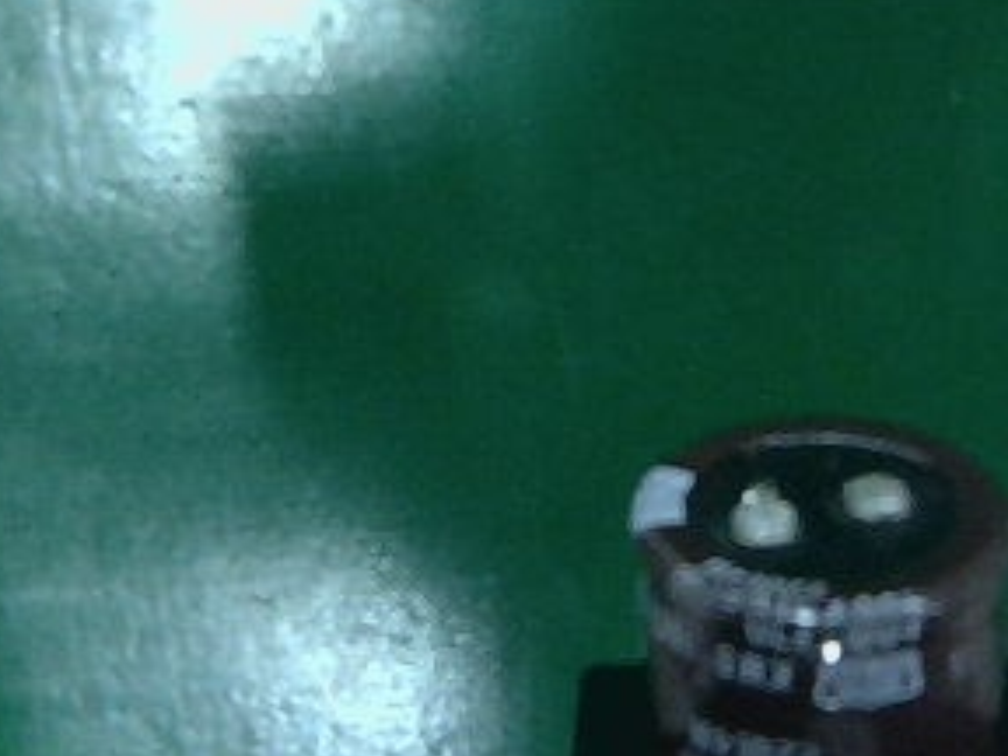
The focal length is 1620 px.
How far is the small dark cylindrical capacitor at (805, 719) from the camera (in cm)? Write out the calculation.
True size ~ 2.7 cm
Opposite edges: (659, 719), (995, 719)
Size in pixels = 995 - 659 = 336 px
Depth = focal length * true size / size in pixels = 1620 * 2.7 / 336 = 13.0 cm
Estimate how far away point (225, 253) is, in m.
0.166
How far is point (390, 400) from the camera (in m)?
0.172
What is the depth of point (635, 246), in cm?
17.1
